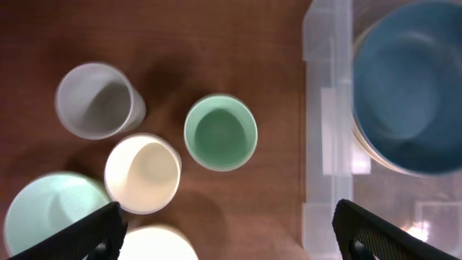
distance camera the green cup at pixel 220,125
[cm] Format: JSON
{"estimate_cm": 32.6}
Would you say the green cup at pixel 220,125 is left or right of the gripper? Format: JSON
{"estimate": "left"}
